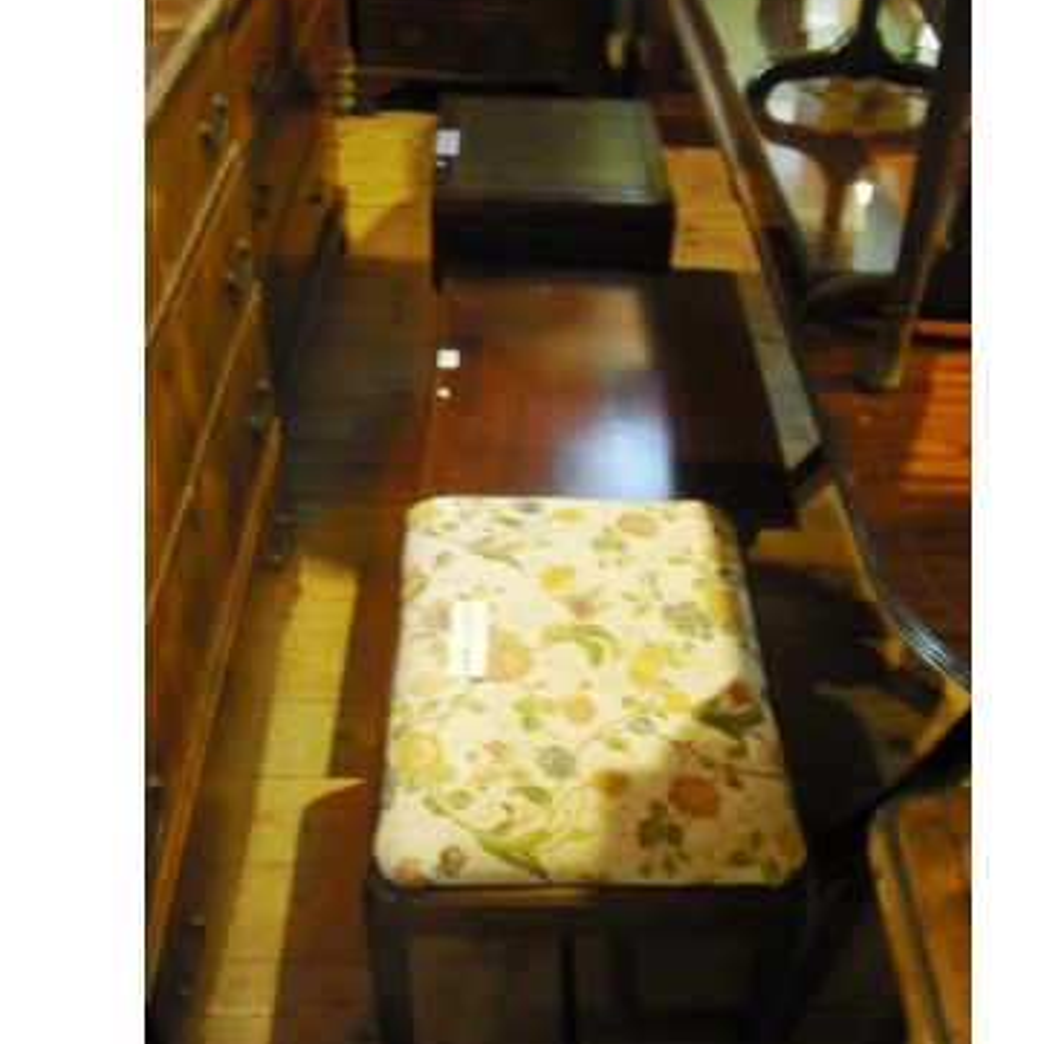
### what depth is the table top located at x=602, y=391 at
2.308 meters

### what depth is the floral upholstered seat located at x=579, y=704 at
1.781 meters

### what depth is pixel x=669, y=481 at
2.176 meters

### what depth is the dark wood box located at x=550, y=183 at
2.777 meters

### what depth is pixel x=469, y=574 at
1.924 meters

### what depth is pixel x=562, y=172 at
2.823 meters

